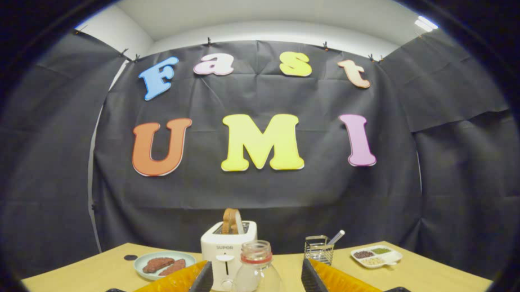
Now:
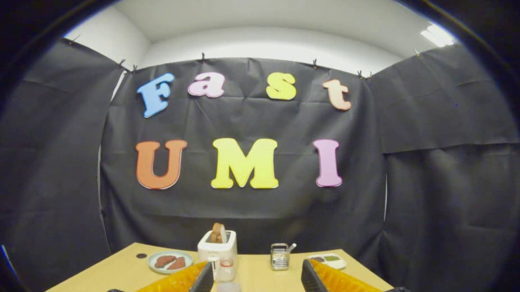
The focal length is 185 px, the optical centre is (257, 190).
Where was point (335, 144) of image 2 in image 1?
[362, 119]
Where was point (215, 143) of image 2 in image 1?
[226, 120]
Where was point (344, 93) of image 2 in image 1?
[360, 72]
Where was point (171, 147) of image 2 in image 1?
[174, 127]
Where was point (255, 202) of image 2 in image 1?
[276, 187]
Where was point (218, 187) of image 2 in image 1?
[230, 169]
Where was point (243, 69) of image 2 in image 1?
[252, 49]
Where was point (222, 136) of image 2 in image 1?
[233, 113]
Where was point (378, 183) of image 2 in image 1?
[411, 165]
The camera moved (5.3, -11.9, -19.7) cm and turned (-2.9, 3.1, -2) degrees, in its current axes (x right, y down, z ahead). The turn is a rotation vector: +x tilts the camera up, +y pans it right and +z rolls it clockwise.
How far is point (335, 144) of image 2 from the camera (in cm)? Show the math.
Same point in image 1: (362, 119)
Lens distortion: too large to triangulate
Estimated depth: about 95.7 cm
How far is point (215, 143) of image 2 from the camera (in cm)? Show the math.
Same point in image 1: (226, 120)
Lens distortion: too large to triangulate
Estimated depth: about 92.6 cm
